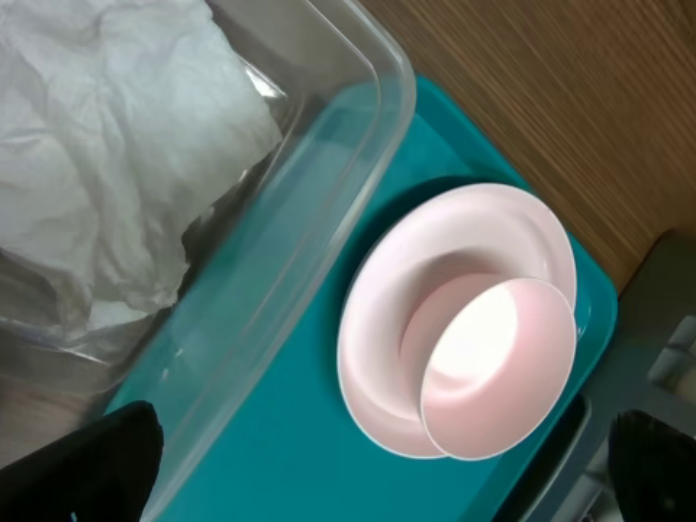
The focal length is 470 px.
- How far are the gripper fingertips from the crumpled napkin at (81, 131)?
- about 15.3 cm
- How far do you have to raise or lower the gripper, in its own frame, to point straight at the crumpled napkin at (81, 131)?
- up 4.1 cm
